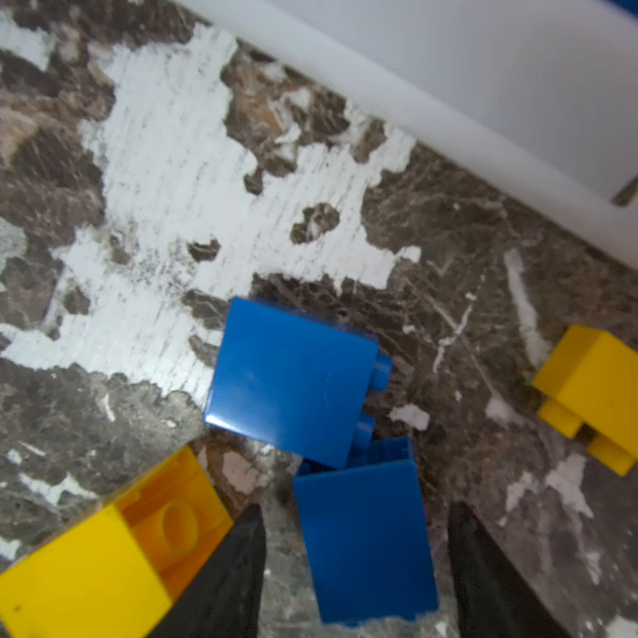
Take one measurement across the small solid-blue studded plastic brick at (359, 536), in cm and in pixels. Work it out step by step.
Physical size ≈ 3.1 cm
Endpoints: (306, 547), (425, 524)
Apparent size = √((425 − 306)² + (547 − 524)²) = 121 px
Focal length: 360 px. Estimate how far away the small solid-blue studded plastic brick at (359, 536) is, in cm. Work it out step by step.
Depth = focal length × physical size ÷ apparent size = 360 × 3.1 ÷ 121 = 9.2 cm
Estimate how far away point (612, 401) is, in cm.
8.5
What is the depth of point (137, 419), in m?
0.110
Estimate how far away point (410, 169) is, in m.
0.099
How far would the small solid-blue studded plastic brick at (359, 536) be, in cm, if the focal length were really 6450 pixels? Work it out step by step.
Depth = focal length × physical size ÷ apparent size = 6450 × 3.1 ÷ 121 = 165.2 cm
